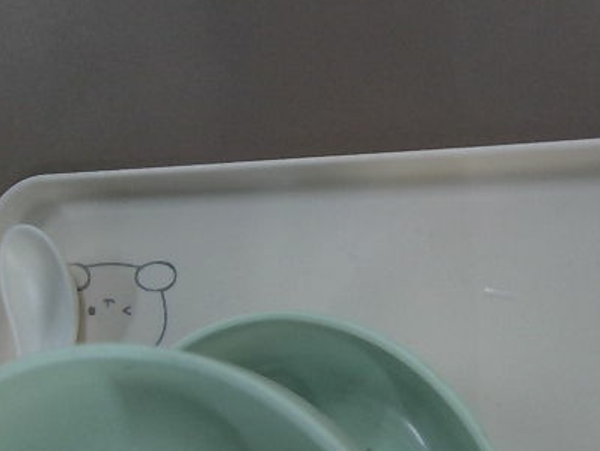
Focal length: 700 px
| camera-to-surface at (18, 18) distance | 325 mm. |
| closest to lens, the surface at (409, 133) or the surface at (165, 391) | The surface at (165, 391). |
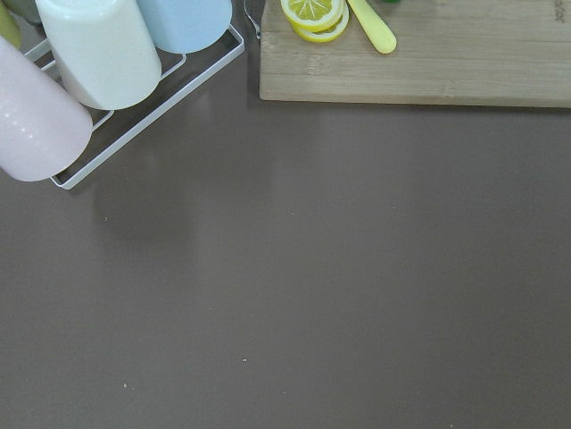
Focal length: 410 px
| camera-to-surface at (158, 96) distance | 408 mm. |
